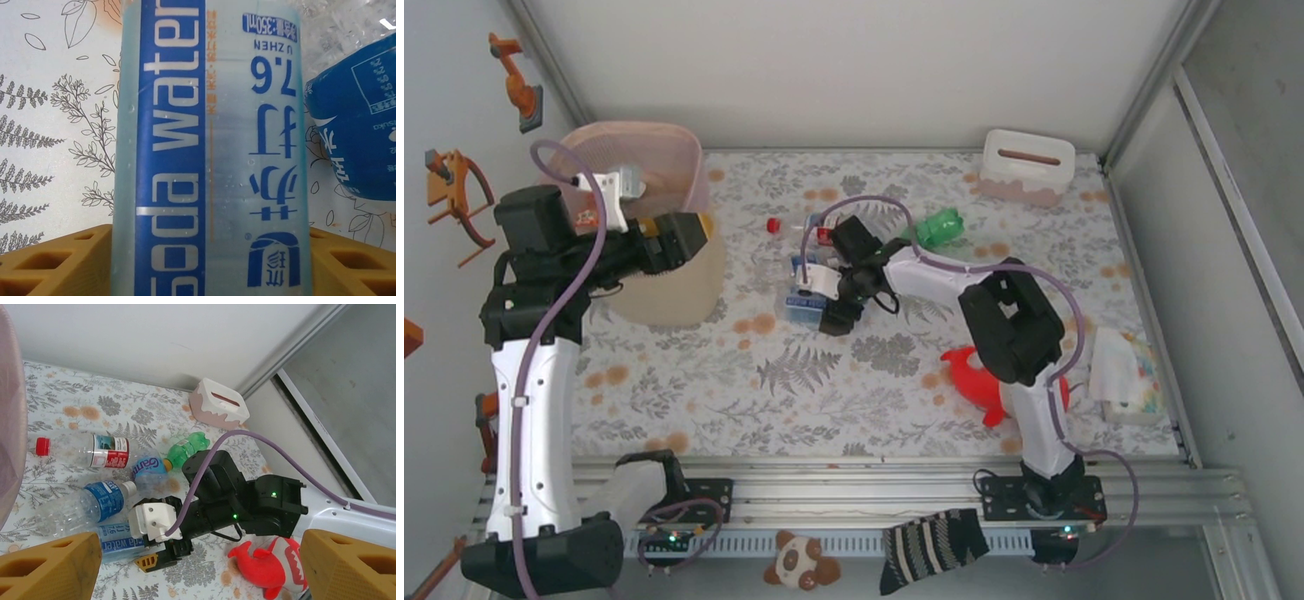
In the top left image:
wrist-cam vertical offset from the tool axis to the soda bottle at [210, 124]: 5 centimetres up.
